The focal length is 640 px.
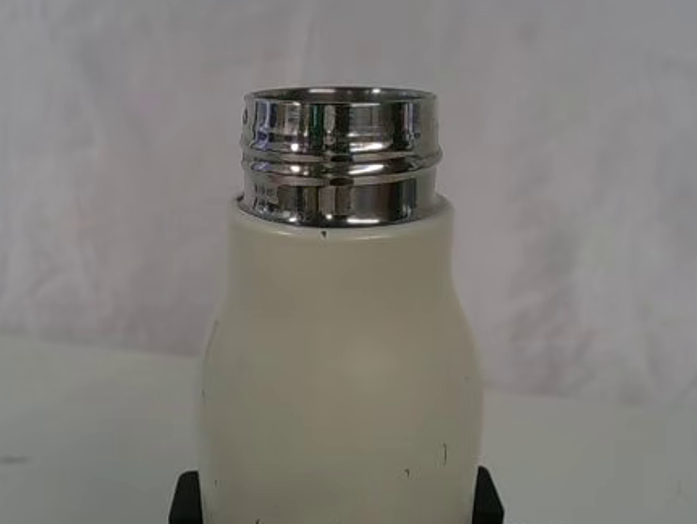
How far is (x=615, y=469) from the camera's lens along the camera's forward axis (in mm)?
402

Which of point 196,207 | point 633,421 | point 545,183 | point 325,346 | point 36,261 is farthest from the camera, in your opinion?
point 36,261

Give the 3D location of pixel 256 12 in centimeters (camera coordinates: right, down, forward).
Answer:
(-7.3, -19.5, 49.9)

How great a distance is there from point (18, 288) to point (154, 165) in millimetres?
198

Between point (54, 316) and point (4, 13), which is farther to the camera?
point (54, 316)

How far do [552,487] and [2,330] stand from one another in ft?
1.74

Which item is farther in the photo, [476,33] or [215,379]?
[476,33]

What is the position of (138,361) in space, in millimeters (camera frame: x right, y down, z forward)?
(-173, 82, 511)

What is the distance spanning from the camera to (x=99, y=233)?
572 mm

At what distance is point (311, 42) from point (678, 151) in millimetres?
291

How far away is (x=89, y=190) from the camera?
56.1cm

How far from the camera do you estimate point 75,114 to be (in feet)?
1.78

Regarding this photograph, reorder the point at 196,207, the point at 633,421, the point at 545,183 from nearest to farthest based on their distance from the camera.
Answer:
the point at 633,421
the point at 545,183
the point at 196,207

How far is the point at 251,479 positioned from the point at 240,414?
0.01 metres

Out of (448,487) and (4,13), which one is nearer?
(448,487)

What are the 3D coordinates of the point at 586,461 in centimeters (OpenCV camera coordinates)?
(15.0, 12.7, 40.8)

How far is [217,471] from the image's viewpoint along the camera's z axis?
0.14 meters

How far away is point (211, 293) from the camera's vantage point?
57.2 centimetres

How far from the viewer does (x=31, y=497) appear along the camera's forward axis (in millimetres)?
344

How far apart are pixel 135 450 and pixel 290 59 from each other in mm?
314

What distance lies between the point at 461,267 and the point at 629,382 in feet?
0.57

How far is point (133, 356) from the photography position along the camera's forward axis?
521 mm

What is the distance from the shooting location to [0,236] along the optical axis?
0.59 metres
